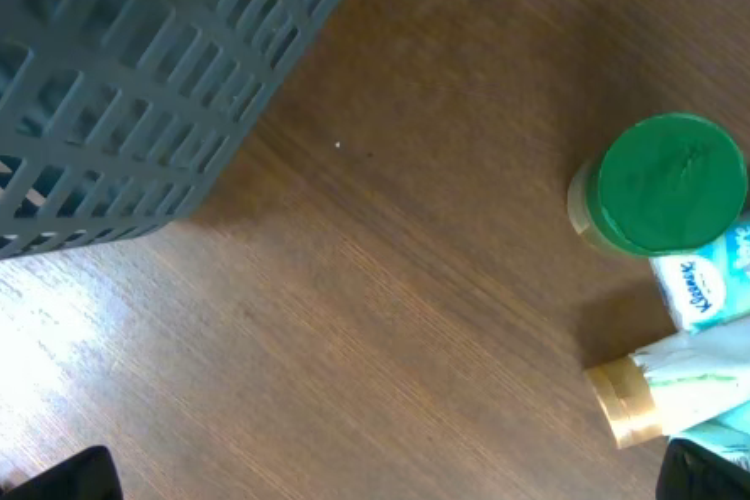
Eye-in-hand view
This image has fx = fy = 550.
The gray basket at (63, 92) lies roughly 17.3 centimetres from the fingertips.
Measured against the claw, the green jar at (656, 195) lies right.
Along where the gripper points, the separation between its tips and the green jar at (656, 195) is 17.3 centimetres.
